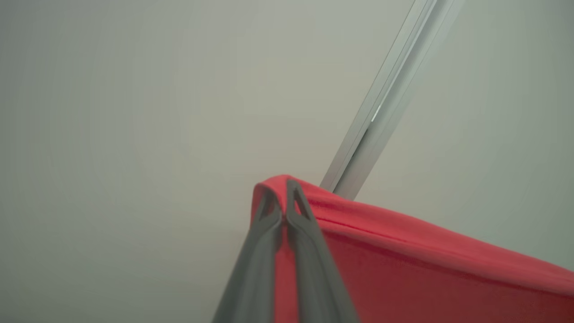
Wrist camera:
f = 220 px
Operator: In this picture, how far from the camera is the point at column 367, row 145 in centimetres? Number only.
Robot: 35.7
Operator: In this picture, how far from the camera is the point at column 192, row 170 in centimetres? Number only.
Robot: 32.3
Operator: In this picture, how far from the camera is the point at column 99, row 87 in centimetres? Number only.
Robot: 27.8
Operator: In this picture, how far from the camera is the point at column 34, row 176 in centimetres? Number only.
Robot: 29.9
Operator: In this picture, how far from the camera is the point at column 273, row 113 in centimetres? Number only.
Robot: 31.4
Operator: In this picture, how far from the camera is the point at column 187, row 93 in centimetres? Number only.
Robot: 29.3
